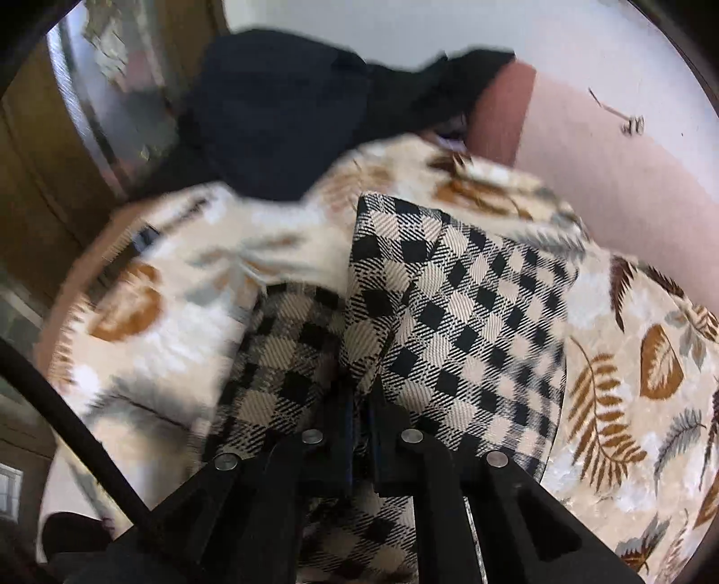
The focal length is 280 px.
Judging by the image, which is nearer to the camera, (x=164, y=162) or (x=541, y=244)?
(x=541, y=244)

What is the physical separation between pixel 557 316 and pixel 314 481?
0.641 ft

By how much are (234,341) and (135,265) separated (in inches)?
7.57

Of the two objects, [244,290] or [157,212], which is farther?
[157,212]

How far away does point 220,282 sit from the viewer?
26.4 centimetres

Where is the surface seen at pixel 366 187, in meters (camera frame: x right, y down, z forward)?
(0.016, -0.153, 0.329)

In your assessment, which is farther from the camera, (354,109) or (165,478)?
(354,109)

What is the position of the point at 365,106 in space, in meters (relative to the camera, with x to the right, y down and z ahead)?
(0.015, -0.268, 0.297)

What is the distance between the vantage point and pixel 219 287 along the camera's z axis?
0.261 m

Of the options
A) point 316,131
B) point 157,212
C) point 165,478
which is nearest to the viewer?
point 165,478

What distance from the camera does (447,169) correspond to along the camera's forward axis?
13.00 inches

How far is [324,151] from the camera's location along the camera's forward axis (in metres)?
0.304

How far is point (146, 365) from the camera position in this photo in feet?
0.706

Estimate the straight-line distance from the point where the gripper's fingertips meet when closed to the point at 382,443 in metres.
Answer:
0.053

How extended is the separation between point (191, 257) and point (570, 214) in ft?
1.771

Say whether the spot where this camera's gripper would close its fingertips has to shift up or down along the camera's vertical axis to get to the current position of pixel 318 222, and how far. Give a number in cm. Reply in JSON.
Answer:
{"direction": "up", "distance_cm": 13.4}

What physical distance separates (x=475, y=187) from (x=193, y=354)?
0.396 meters

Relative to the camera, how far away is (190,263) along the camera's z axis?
28.7 cm

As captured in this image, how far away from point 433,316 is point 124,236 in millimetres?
481

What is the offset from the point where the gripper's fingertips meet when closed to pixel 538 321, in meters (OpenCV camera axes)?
(0.129, -0.027, 0.035)

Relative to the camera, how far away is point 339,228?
294 mm

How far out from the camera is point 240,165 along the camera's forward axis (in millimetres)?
293

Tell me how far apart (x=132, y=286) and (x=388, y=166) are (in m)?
0.369

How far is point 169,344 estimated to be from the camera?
9.15 inches

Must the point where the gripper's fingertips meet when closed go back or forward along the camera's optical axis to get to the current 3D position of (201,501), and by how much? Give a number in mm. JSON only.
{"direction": "back", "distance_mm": 80}

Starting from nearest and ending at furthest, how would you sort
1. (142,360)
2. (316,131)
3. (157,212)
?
(142,360) < (316,131) < (157,212)

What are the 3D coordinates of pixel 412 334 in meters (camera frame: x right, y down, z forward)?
(0.031, 0.014, 0.145)
